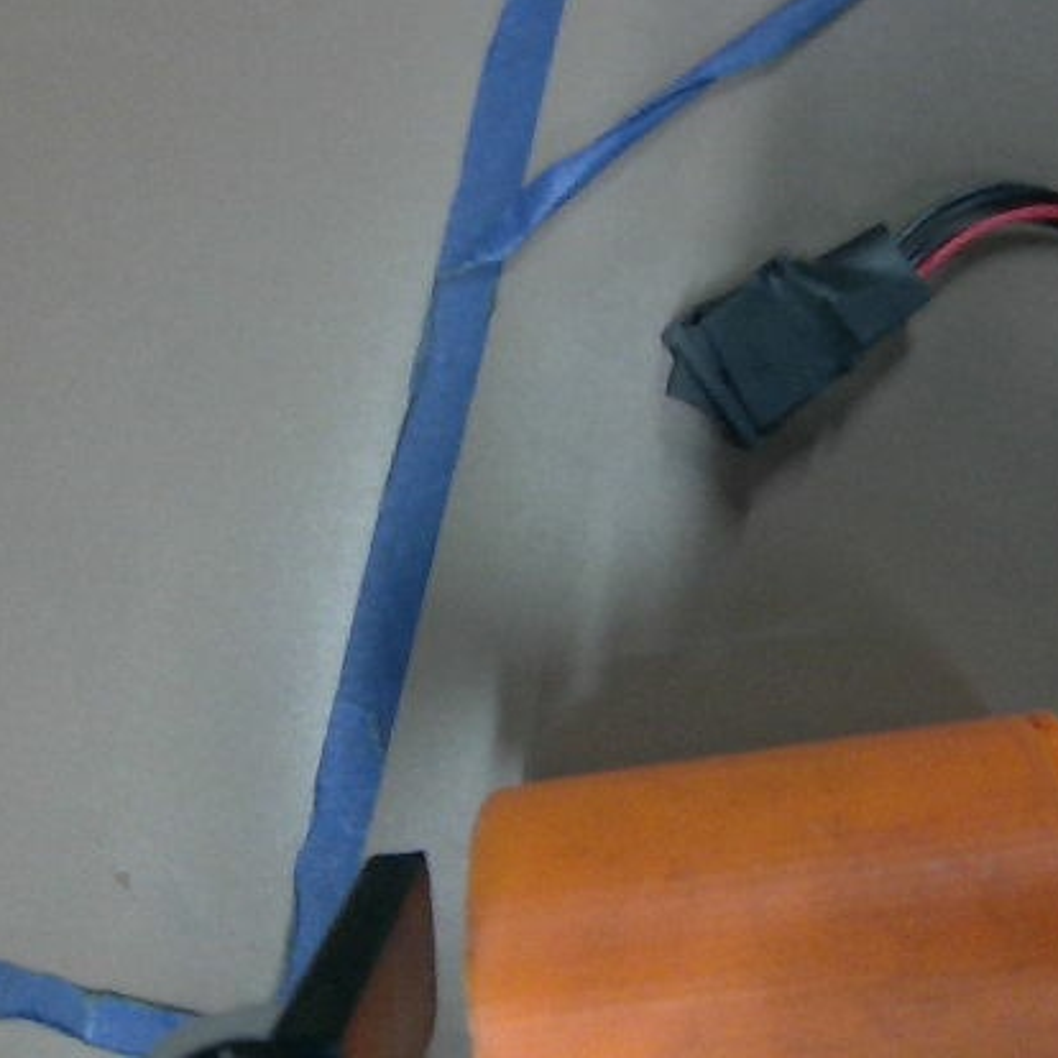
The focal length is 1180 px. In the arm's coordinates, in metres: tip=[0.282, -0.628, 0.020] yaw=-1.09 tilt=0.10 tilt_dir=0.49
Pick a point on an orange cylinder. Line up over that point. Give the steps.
Orange cylinder: at (801, 880)
Going straight down, the gripper lands at: (784, 874)
Offset right in the picture ≈ 0.001 m
Offset up in the picture ≈ 0.005 m
Picture right, in the arm's axes = (cos(yaw), sin(yaw)) = (cos(-1.09), sin(-1.09)) = (0.462, -0.887)
Picture up, in the arm's axes = (-sin(yaw), cos(yaw)) = (0.887, 0.462)
Move = offset right · picture right + offset up · picture up = 0.001 · (0.462, -0.887) + 0.005 · (0.887, 0.462) = (0.005, 0.001) m
New position = tip + move = (0.282, -0.628) + (0.005, 0.001) = (0.287, -0.627) m
Distance to move = √(0.005² + 0.001²) = 0.005 m
Lined up to begin with (within 0.02 m)? 0.005 < 0.02, so yes
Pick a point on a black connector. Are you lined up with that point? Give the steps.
Black connector: at (788, 343)
Going straight down, the gripper lands at: (784, 874)
Offset right in the picture ≈ 0.003 m
Offset up in the picture ≈ 0.073 m
Picture right, in the arm's axes = (cos(yaw), sin(yaw)) = (cos(-1.09), sin(-1.09)) = (0.462, -0.887)
Picture up, in the arm's axes = (-sin(yaw), cos(yaw)) = (0.887, 0.462)
Move = offset right · picture right + offset up · picture up = 0.003 · (0.462, -0.887) + 0.073 · (0.887, 0.462) = (0.066, 0.031) m
New position = tip + move = (0.282, -0.628) + (0.066, 0.031) = (0.348, -0.597) m
Distance to move = √(0.066² + 0.031²) = 0.073 m
Lined up (within 0.02 m)? 0.073 ≥ 0.02, so no
